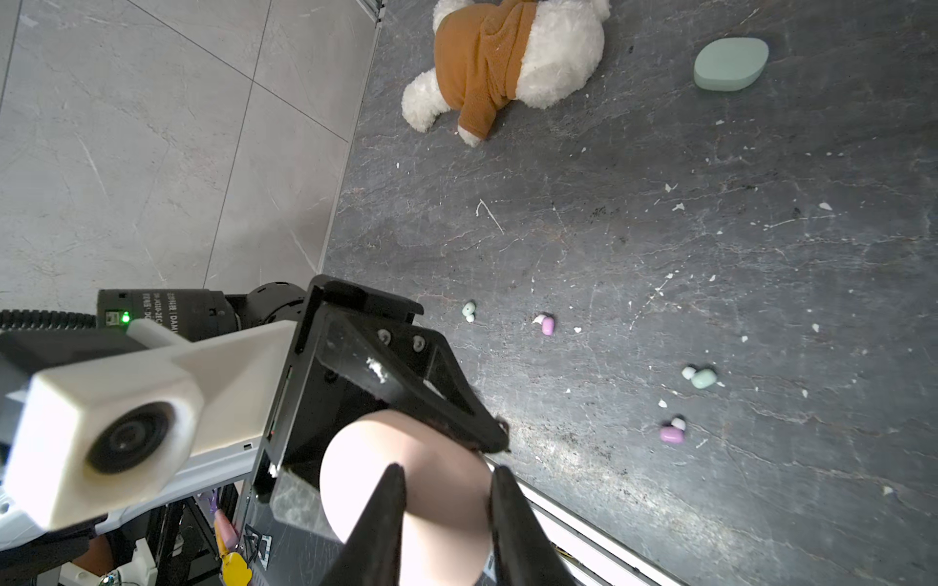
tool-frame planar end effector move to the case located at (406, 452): Left 1.2 cm, up 0.3 cm.
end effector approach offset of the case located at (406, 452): 0.6 cm.
